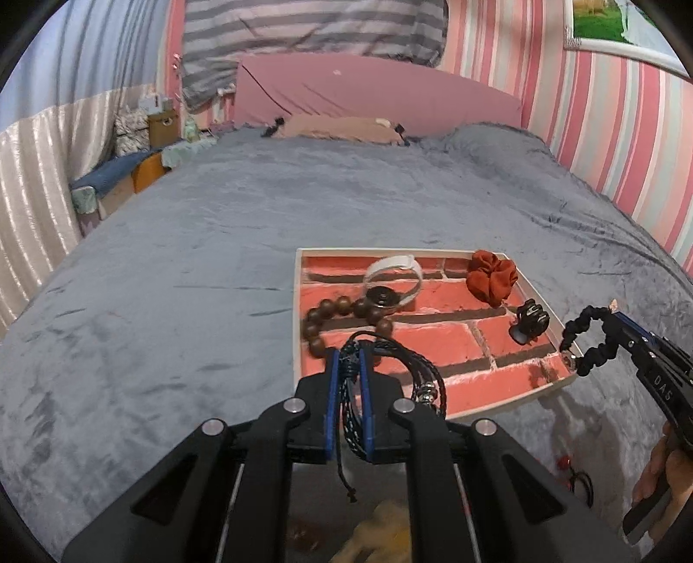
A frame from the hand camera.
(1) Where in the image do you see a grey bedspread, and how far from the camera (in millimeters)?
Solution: (173, 282), 310 millimeters
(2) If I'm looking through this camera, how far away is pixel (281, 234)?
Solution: 428 millimeters
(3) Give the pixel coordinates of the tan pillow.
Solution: (338, 126)
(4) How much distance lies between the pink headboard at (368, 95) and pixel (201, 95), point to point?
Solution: 1145 millimeters
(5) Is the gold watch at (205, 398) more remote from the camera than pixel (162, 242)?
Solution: Not in view
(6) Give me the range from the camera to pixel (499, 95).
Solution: 1313 millimeters
